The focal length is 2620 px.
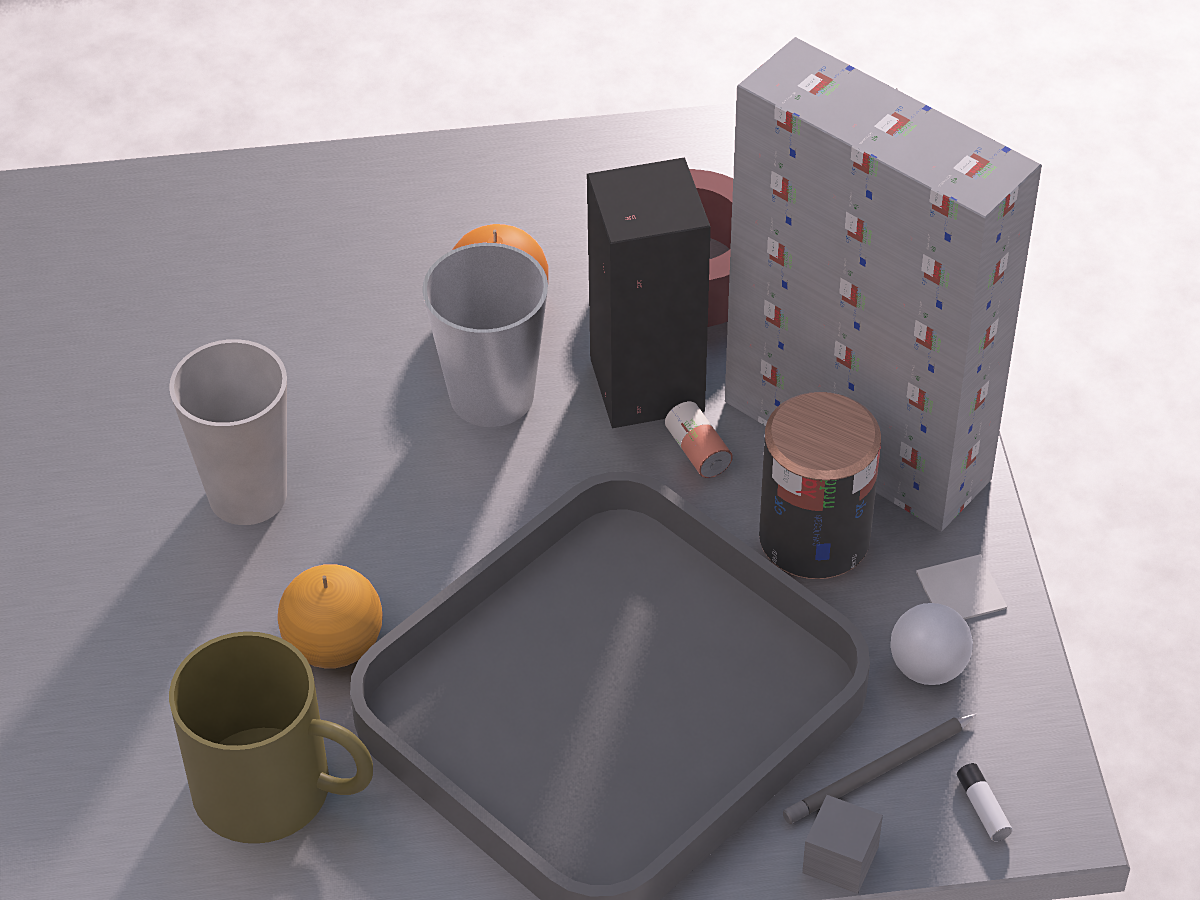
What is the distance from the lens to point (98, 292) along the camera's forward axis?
190.7 centimetres

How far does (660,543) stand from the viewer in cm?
174.5

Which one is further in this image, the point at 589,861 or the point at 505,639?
the point at 505,639

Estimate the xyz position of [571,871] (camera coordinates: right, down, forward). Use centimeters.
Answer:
(-1.7, 25.4, 158.1)

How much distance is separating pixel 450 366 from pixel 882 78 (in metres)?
1.601

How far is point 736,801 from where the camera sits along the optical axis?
157.6cm

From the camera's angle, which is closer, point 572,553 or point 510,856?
point 510,856

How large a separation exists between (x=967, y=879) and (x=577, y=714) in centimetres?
26.4

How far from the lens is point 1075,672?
2664 millimetres

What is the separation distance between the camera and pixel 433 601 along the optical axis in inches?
66.03

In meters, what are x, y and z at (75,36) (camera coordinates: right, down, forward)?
(-0.666, -0.525, 3.325)

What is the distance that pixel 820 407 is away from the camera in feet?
5.511

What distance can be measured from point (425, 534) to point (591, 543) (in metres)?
0.112

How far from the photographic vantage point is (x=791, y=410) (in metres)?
1.678

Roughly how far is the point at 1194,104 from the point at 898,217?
1750 millimetres

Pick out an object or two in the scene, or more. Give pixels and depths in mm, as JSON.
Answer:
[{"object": "cup", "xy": [487, 357], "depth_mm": 1750}, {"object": "battery", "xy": [984, 802], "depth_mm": 1597}]

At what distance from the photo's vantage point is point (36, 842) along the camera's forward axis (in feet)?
5.256

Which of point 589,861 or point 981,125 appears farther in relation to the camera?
point 981,125
